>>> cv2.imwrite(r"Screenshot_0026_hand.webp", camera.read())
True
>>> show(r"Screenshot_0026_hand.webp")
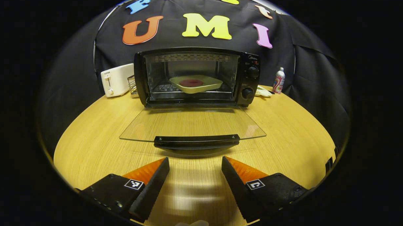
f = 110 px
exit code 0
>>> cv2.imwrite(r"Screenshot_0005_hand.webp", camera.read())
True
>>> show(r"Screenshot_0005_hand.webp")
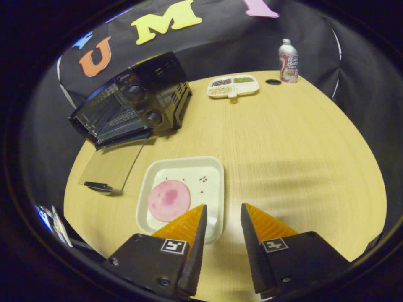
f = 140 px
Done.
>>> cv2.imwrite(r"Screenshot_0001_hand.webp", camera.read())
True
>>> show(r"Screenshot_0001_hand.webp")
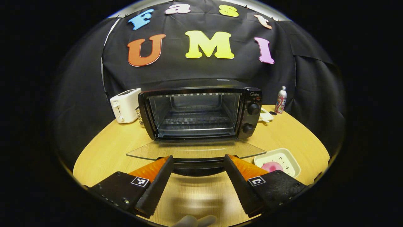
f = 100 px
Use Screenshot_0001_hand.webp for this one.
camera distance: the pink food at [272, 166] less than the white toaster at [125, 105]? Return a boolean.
true

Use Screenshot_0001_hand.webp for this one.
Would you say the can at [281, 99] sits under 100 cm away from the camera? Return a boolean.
true

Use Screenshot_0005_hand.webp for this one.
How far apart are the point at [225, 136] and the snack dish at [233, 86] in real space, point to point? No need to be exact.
22 cm

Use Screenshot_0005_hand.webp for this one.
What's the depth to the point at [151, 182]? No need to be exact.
24 cm

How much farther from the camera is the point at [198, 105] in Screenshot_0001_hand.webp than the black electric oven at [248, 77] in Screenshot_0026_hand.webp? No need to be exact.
20 cm

